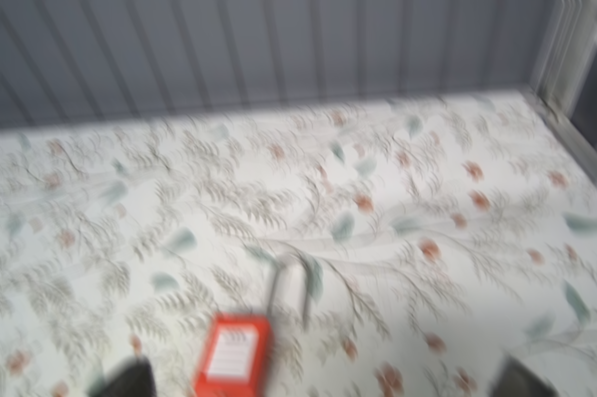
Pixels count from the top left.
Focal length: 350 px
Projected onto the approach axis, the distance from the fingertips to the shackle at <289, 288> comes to 6 in.
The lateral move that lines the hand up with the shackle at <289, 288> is 1 in to the left.
